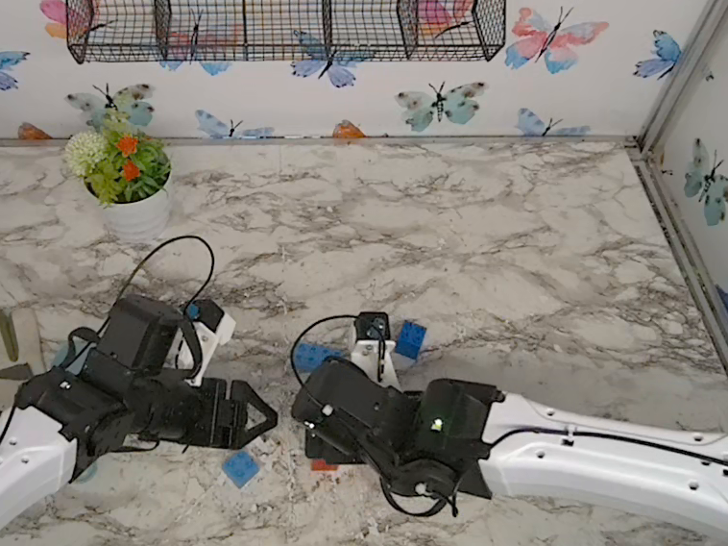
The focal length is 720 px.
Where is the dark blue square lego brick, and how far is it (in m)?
(413, 337), 0.958 m
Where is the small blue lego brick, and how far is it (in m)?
(242, 465), 0.871 m
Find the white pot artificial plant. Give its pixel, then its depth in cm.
(130, 179), 99.2 cm
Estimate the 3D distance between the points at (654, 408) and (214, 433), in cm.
60.6
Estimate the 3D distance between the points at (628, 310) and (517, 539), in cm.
38.0
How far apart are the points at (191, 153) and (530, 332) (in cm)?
60.9
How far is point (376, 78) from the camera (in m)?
1.182
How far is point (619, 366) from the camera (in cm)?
97.2
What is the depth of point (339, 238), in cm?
111.0
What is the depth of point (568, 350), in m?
0.988
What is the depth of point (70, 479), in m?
0.575
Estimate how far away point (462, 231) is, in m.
1.113
